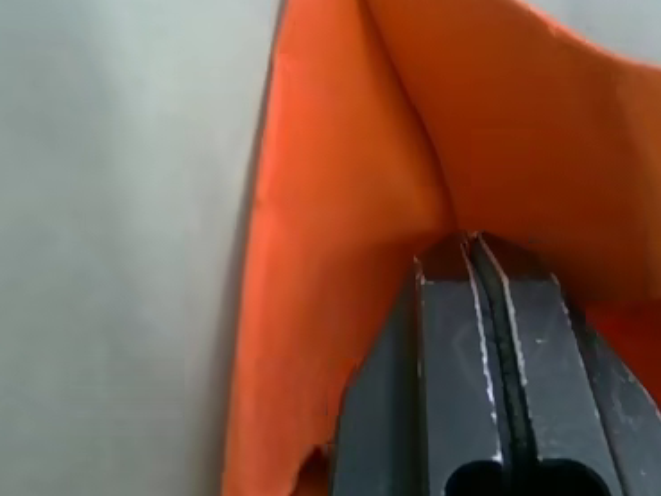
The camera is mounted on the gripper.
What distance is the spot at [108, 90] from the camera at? ~9.0 cm
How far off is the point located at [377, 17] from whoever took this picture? ~11.3 cm
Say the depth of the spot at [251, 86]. ~10.1 cm
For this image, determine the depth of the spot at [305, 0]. ~10.9 cm
